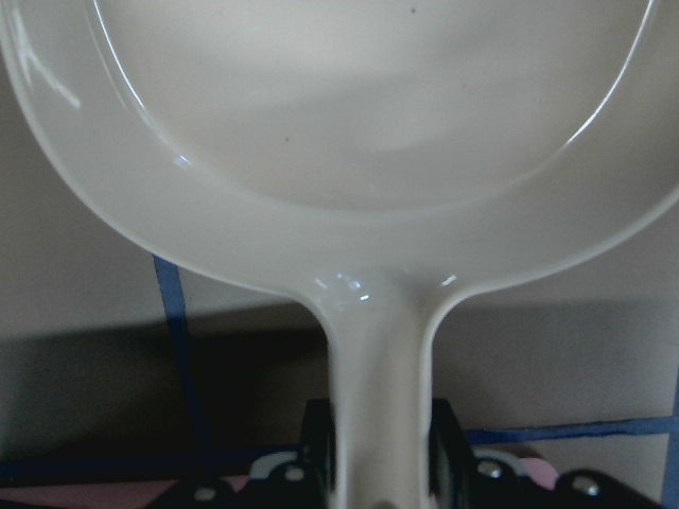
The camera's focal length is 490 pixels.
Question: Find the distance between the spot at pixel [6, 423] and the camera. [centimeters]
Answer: 24.8

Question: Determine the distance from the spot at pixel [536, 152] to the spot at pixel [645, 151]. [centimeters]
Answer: 3.9

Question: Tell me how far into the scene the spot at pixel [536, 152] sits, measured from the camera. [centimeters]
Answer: 19.2

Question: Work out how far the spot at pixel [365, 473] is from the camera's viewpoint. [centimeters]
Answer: 14.3

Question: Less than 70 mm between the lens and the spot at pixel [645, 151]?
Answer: No

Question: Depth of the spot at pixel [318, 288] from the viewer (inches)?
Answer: 6.0

